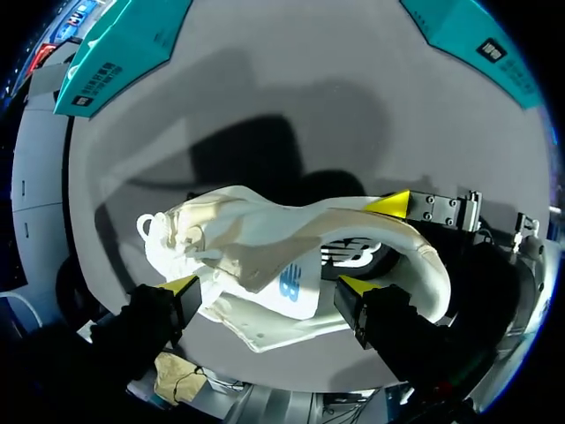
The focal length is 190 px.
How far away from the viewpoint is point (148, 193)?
0.236 m

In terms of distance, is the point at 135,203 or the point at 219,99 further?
the point at 135,203

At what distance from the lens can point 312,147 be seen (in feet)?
0.584

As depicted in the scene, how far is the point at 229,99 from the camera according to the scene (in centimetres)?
18.9

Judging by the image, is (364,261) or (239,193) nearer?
(364,261)

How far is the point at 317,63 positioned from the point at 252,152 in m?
0.132

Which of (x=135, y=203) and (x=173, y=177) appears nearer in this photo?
(x=173, y=177)

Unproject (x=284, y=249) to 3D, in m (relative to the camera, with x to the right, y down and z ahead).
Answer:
(0.005, 0.021, 0.102)

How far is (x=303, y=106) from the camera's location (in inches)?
6.82

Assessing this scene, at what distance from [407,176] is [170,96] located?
0.325 metres

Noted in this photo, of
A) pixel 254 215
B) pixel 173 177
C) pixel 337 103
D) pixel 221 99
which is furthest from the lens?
pixel 173 177

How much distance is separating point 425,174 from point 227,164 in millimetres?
224

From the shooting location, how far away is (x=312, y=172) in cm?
18.2

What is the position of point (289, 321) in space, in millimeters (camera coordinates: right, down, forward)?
(8, 71, 106)

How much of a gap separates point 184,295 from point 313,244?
0.074m

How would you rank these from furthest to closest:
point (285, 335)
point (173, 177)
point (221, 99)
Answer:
point (173, 177), point (221, 99), point (285, 335)

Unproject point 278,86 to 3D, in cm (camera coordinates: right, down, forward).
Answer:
(0.3, -13.9, 17.5)

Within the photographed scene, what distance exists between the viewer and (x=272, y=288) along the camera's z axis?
0.107 meters

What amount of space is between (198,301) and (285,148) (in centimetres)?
15.8

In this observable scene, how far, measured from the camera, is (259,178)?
19.5 cm

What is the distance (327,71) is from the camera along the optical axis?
159 millimetres

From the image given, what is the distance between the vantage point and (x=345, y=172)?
0.174m

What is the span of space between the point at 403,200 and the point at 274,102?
159 mm
